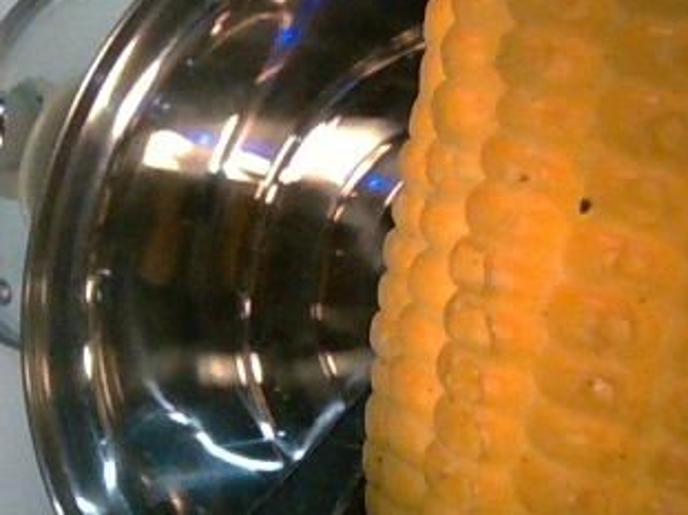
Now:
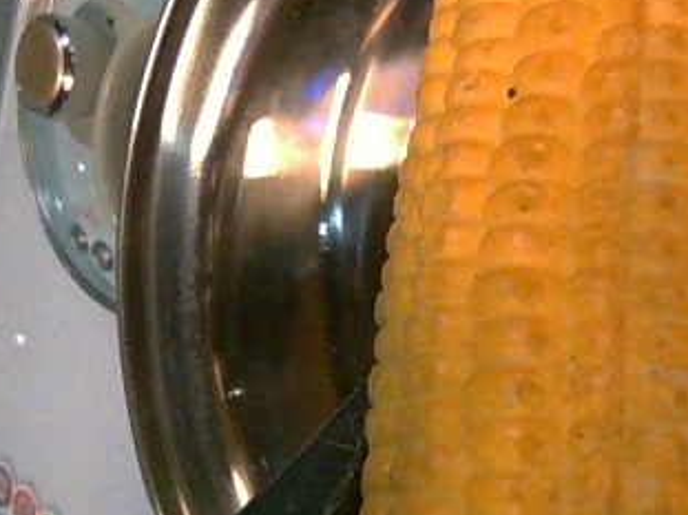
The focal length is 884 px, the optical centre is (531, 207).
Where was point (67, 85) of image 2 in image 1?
out of view
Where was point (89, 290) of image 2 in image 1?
out of view
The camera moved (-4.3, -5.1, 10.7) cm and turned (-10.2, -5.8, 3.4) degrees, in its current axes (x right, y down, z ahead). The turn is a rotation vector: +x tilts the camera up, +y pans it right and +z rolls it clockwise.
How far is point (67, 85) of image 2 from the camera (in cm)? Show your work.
Match in image 1: out of view, so can't triangulate
Depth by eye ≈ 38.7 cm
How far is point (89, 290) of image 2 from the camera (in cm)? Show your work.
Match in image 1: out of view, so can't triangulate
Depth by eye ≈ 46.0 cm
